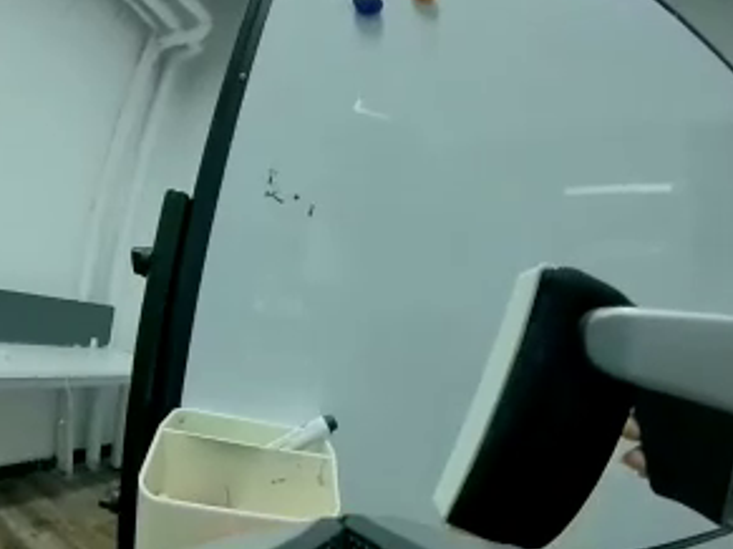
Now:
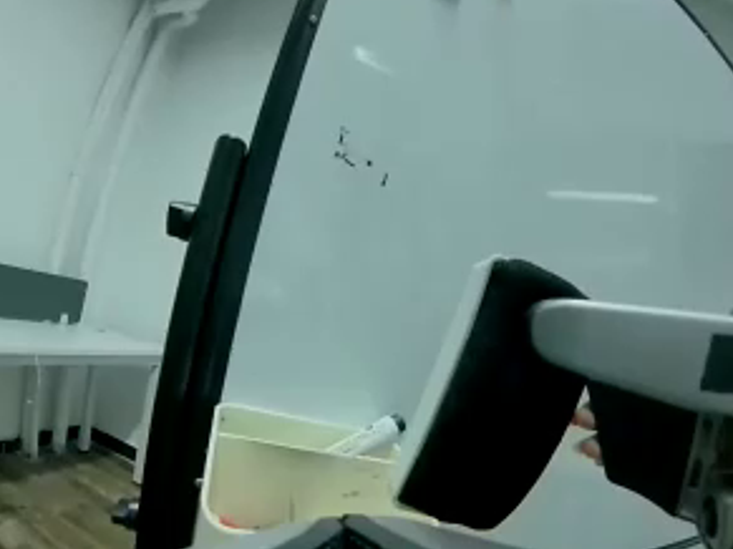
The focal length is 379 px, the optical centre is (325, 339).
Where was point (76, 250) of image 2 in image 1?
[103, 277]
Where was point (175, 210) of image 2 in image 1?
[135, 253]
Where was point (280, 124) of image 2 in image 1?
[218, 173]
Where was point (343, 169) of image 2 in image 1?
[274, 206]
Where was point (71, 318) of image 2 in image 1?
[100, 342]
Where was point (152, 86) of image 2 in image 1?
[164, 116]
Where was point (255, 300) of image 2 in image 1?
[204, 323]
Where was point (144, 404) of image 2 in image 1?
hidden
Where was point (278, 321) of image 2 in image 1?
[224, 338]
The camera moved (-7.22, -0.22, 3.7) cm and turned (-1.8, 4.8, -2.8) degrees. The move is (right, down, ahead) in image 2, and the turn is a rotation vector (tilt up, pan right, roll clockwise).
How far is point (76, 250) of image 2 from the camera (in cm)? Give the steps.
Same point in image 1: (103, 277)
Lens distortion: too large to triangulate
Estimated depth ≈ 191.7 cm
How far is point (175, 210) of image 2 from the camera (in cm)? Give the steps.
Same point in image 1: (135, 253)
Lens distortion: too large to triangulate
Estimated depth ≈ 22.0 cm
